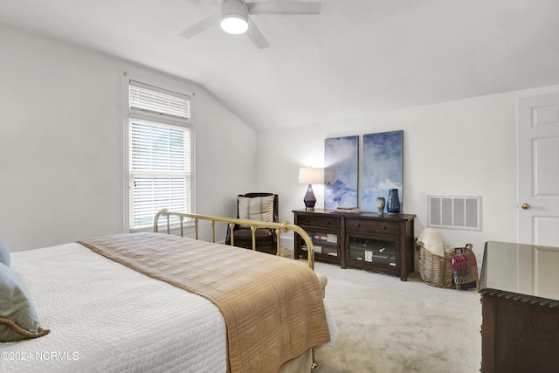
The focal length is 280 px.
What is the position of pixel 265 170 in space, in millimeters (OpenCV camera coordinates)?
(-239, -277, 4945)

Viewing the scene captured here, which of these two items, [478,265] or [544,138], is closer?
[544,138]

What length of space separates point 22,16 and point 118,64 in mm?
877

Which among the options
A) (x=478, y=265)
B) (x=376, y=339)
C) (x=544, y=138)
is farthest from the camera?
(x=478, y=265)

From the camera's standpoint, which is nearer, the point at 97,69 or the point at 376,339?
the point at 376,339

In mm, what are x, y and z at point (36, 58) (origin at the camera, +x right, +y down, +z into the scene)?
(-2306, -1217, 2656)

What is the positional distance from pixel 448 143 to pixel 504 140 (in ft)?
1.69

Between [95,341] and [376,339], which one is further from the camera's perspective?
[376,339]

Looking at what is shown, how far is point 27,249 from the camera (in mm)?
2633

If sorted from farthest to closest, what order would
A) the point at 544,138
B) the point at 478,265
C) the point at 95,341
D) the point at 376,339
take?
the point at 478,265 → the point at 544,138 → the point at 376,339 → the point at 95,341

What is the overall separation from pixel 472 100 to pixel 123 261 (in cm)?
370

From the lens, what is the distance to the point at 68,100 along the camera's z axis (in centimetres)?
286

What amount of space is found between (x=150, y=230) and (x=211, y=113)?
75.6 inches

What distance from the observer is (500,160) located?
3.00m

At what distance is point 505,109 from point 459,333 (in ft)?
7.78

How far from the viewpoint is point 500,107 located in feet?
9.86

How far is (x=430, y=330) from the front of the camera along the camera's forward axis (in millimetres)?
2105

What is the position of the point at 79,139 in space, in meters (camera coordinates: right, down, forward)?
(-2.10, -0.49, 2.94)

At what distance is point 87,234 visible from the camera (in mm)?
3023

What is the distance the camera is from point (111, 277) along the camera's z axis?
1.39 metres

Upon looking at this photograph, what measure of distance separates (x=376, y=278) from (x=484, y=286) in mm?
2471

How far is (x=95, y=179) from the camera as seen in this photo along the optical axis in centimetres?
306

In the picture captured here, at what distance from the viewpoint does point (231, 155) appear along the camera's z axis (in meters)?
4.60
